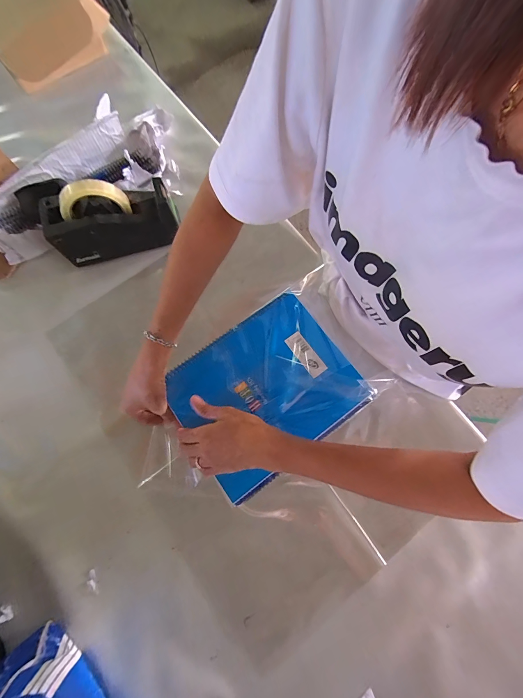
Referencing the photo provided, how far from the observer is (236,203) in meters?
0.322

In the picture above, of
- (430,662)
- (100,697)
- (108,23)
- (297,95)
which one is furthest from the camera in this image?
(108,23)

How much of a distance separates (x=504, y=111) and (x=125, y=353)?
500 millimetres

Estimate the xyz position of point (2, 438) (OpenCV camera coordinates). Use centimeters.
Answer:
(-39.7, 13.7, 46.4)

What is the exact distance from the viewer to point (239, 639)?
405 millimetres

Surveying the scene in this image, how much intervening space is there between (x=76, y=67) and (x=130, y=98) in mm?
120

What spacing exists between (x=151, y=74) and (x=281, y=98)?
0.609m

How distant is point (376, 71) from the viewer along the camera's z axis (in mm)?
193

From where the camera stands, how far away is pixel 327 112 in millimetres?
233

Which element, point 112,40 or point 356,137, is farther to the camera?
point 112,40

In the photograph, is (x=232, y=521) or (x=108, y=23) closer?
(x=232, y=521)

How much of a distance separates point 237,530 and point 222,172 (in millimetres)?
466

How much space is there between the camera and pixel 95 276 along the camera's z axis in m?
0.538

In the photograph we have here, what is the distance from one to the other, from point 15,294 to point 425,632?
811 millimetres

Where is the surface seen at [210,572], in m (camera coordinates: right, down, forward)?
(-0.071, 0.313, 0.426)

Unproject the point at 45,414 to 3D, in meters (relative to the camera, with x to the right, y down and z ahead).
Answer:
(-0.340, 0.103, 0.478)

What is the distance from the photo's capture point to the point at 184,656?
0.401 meters

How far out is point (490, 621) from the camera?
41.4 cm

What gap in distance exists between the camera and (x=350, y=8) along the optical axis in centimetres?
17.9

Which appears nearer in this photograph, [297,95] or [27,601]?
[297,95]

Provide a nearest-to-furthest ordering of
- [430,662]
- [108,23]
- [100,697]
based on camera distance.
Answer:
[100,697], [430,662], [108,23]

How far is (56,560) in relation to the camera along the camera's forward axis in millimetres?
423

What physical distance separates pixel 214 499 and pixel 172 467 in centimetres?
8.0
